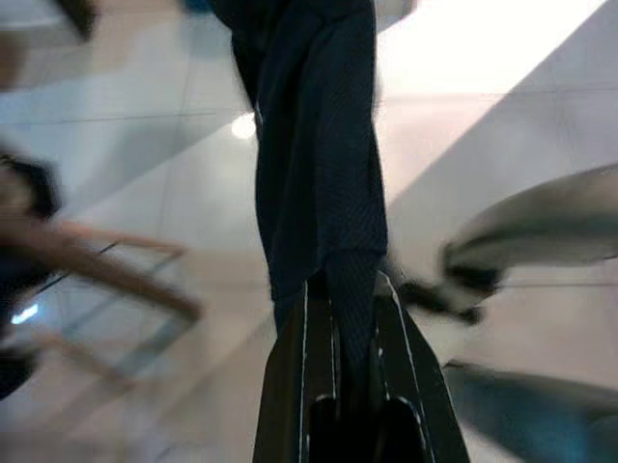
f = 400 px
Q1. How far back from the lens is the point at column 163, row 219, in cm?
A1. 98.8cm

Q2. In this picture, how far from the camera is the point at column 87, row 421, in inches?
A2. 34.2in

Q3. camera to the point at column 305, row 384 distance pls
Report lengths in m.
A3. 0.064m

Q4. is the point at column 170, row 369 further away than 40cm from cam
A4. yes

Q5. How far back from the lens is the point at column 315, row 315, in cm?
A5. 7.3cm

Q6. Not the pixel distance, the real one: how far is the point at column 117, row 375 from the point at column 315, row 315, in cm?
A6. 98.0cm

